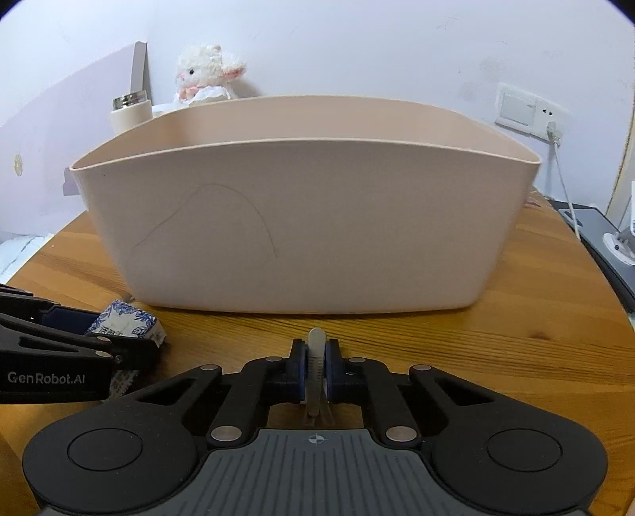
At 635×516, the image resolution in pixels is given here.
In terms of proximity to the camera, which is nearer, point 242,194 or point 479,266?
point 242,194

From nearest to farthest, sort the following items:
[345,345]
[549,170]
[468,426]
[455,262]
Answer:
[468,426] < [455,262] < [345,345] < [549,170]

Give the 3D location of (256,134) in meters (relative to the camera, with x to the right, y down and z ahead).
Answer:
(-0.064, -0.150, 0.282)

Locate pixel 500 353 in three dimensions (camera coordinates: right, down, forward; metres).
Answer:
(0.121, 0.051, 0.164)

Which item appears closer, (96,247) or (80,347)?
(80,347)

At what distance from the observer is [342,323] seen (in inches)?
7.40

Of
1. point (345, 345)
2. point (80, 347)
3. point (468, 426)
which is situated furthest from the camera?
point (345, 345)

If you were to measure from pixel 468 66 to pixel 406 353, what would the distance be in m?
0.551

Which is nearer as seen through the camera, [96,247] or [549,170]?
[96,247]

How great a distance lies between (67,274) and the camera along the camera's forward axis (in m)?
0.229

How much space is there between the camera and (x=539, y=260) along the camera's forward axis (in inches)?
9.64

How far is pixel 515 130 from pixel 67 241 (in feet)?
2.588

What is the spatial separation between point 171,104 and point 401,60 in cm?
42.1

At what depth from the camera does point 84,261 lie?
24.5cm

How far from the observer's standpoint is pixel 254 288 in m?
0.164

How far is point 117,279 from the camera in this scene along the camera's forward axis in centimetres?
22.3

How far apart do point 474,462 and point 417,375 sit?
4.1 centimetres

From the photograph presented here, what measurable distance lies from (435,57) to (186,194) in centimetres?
54.7

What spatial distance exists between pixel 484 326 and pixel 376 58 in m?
0.512

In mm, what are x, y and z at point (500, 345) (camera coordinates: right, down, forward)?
(125, 46, 170)

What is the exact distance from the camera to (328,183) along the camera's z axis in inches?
4.63

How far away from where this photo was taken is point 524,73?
1.191ft

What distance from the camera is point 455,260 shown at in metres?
0.150
